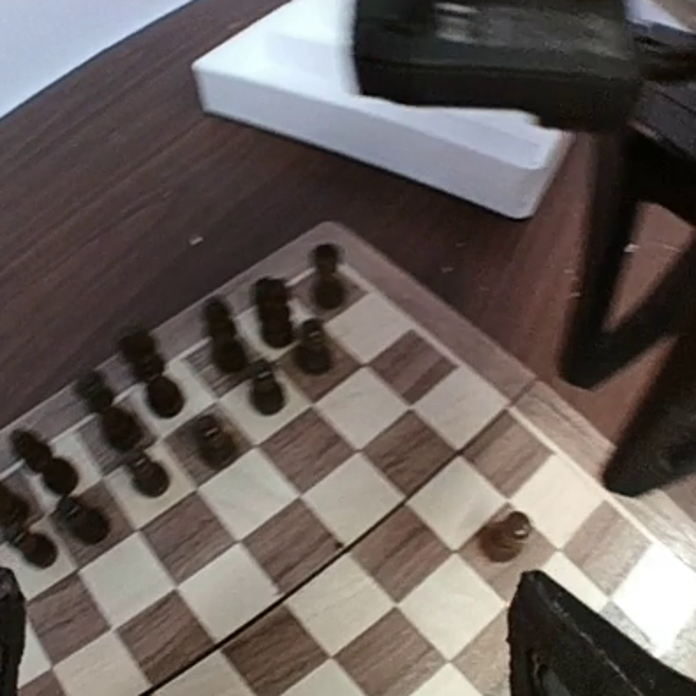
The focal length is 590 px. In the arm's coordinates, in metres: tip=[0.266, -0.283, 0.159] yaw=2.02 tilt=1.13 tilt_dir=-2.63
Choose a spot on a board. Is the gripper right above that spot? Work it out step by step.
Board: at (314, 573)
Going straight down, the gripper lands at: (311, 667)
Offset right in the image ≈ 0.002 m
Offset up in the image ≈ 0.037 m
Image right, in the arm's axes = (cos(yaw), sin(yaw)) = (cos(2.02), sin(2.02)) = (-0.434, 0.901)
Image up, in the arm's axes = (-sin(yaw), cos(yaw)) = (-0.901, -0.434)
Move = offset right × image right + offset up × image up = 0.002 × (-0.434, 0.901) + 0.037 × (-0.901, -0.434) = (-0.034, -0.014) m
New position = tip + move = (0.266, -0.283) + (-0.034, -0.014) = (0.232, -0.297) m
Length of the move = √((-0.034)² + (-0.014)²) = 0.037 m
Lined up (within 0.02 m)? 0.037 ≥ 0.02, so no
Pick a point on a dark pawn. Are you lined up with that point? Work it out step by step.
Dark pawn: at (268, 397)
Going straight down, the gripper lands at: (311, 667)
Offset right in the image ≈ -0.015 m
Offset up in the image ≈ 0.112 m
Image right, in the arm's axes = (cos(yaw), sin(yaw)) = (cos(2.02), sin(2.02)) = (-0.434, 0.901)
Image up, in the arm's axes = (-sin(yaw), cos(yaw)) = (-0.901, -0.434)
Move = offset right × image right + offset up × image up = -0.015 × (-0.434, 0.901) + 0.112 × (-0.901, -0.434) = (-0.094, -0.062) m
New position = tip + move = (0.266, -0.283) + (-0.094, -0.062) = (0.172, -0.345) m
Length of the move = √((-0.094)² + (-0.062)²) = 0.113 m
Lined up (within 0.02 m)? 0.113 ≥ 0.02, so no
